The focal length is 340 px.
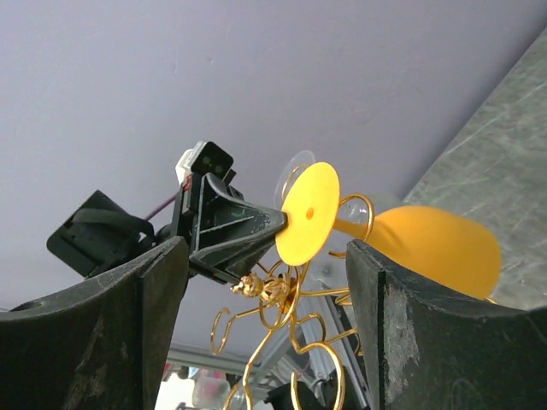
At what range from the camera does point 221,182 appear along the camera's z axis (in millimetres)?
334

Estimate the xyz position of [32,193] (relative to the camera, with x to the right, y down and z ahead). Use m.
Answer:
(-0.392, -0.014, 0.528)

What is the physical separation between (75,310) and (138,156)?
0.510 m

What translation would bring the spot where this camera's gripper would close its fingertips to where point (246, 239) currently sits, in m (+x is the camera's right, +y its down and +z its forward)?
(-0.023, 0.012, 0.114)

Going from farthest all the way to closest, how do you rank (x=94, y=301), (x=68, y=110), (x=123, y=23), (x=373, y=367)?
(x=68, y=110), (x=123, y=23), (x=373, y=367), (x=94, y=301)

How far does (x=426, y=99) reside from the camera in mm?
571

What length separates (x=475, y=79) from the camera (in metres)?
0.569

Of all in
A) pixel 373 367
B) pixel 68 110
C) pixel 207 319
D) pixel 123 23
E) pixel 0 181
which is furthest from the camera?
pixel 207 319

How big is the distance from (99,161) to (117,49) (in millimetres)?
170

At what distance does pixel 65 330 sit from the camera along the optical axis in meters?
0.060

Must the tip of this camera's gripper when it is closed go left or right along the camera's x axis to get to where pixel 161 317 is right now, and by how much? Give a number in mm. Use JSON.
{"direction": "left", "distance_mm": 36}

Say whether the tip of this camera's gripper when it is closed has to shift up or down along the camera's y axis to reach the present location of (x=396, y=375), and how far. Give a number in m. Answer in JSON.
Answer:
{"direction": "down", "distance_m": 0.030}

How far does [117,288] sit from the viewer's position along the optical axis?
8.4 centimetres

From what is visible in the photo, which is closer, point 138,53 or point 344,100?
point 138,53

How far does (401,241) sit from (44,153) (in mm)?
521

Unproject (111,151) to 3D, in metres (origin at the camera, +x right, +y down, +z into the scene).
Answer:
(-0.261, -0.079, 0.518)

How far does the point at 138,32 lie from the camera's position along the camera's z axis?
44.4cm

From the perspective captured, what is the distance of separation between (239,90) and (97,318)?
1.569 ft

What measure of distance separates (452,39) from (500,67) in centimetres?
11.1

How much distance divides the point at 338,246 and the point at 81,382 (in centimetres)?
66.5

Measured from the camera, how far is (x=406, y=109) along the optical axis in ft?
1.881

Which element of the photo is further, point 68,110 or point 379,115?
point 379,115

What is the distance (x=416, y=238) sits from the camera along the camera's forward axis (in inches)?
9.56

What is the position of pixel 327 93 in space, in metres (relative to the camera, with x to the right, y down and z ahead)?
(0.076, -0.174, 0.535)

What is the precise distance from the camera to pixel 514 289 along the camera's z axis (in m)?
0.409

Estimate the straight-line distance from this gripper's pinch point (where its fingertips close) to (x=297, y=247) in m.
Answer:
0.080

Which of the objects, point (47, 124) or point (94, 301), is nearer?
point (94, 301)
